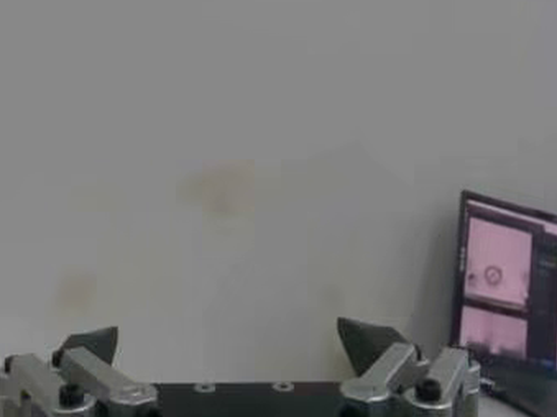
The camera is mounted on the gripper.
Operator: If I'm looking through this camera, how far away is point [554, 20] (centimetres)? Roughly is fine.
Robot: Approximately 92cm
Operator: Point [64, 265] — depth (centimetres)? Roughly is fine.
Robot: Approximately 70cm
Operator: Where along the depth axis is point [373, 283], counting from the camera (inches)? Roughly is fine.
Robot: Approximately 33in
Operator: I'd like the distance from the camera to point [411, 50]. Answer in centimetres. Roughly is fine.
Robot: Approximately 85cm
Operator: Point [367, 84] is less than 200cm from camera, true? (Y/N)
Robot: Y
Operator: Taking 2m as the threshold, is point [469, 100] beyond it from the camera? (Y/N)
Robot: N
